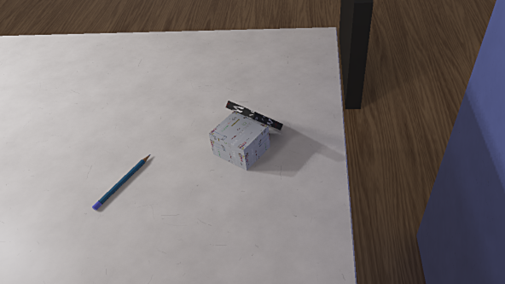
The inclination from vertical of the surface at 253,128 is 90 degrees.
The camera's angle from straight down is 47 degrees.
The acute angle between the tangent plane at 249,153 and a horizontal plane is 90 degrees.
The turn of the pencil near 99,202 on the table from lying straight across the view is 58 degrees.
